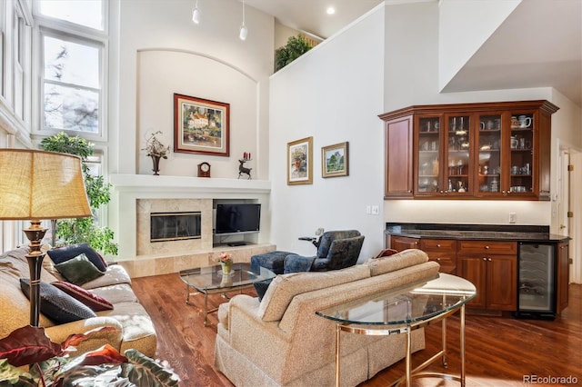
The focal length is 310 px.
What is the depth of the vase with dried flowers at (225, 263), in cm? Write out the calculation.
Edges: (223, 252), (230, 274)
Real size ≈ 27.7 cm
Apparent size = √((230 - 223)² + (274 - 252)²) = 23 px
Distance from the camera = focal length · real size / apparent size = 310 · 27.7 / 23 = 373.3 cm
